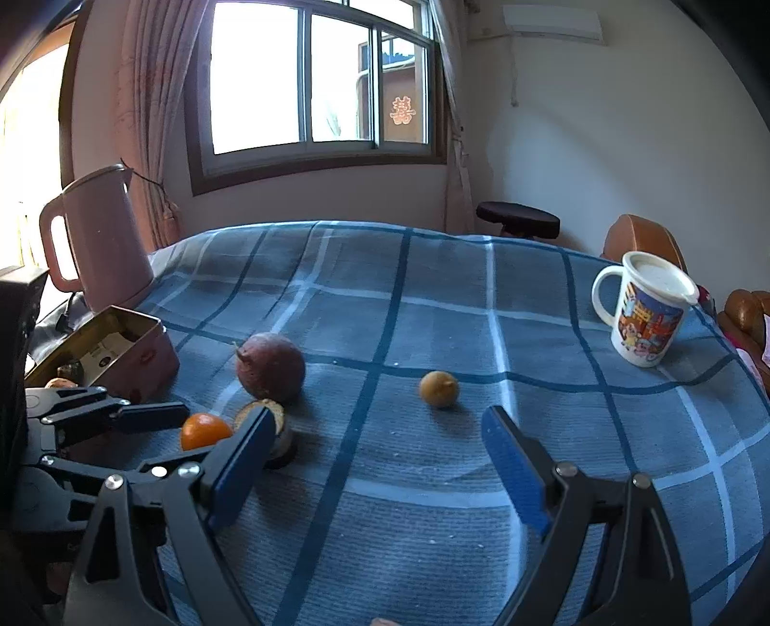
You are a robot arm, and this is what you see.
- Someone sees this photo reflected in a mirror. Which half, left or right, should they look at to find the orange located at (201, 429)?
Options: left | right
- right
- Does moving the orange located at (201, 429) rightward, as the camera sees it, eat into the gap between it and the small tan fruit located at (439, 387)?
Options: no | yes
- yes
